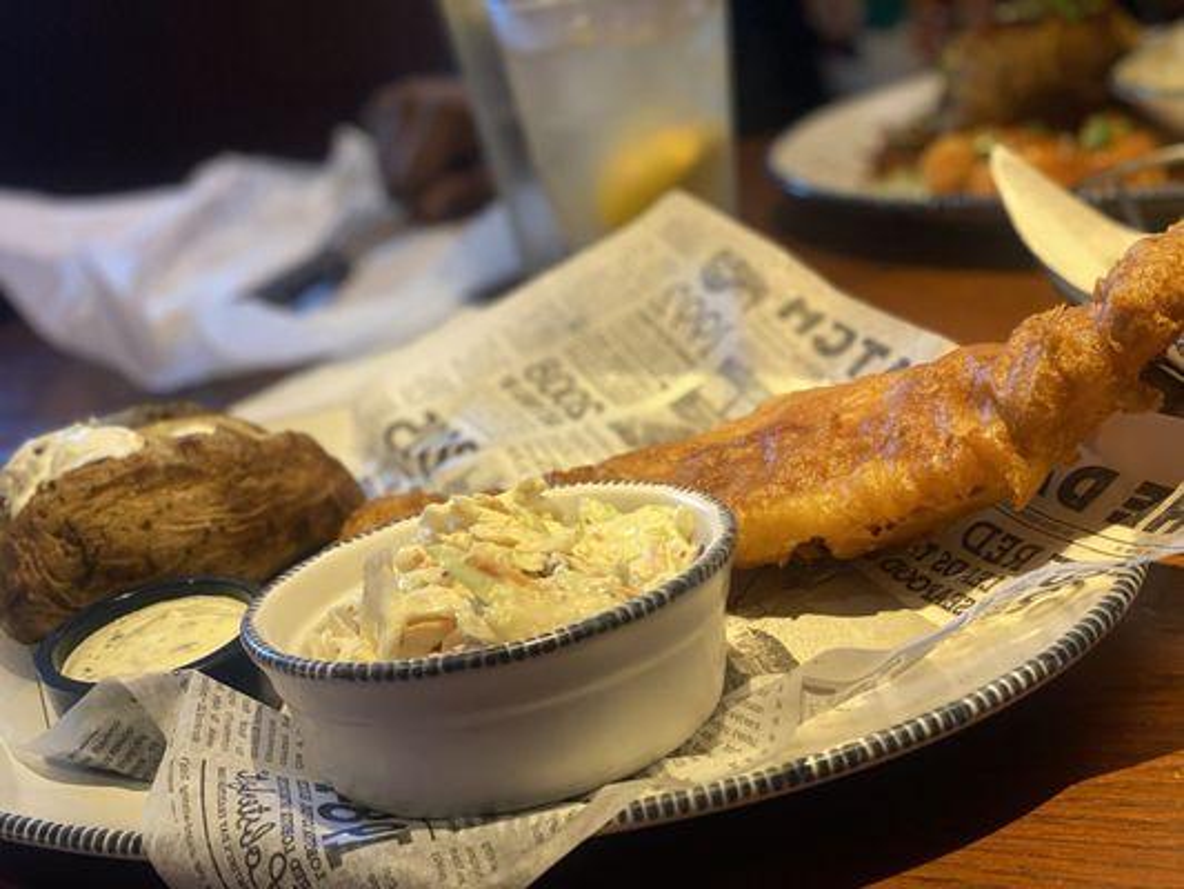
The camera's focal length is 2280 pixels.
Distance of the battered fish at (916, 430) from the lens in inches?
The battered fish at (916, 430) sits about 22.6 inches away.
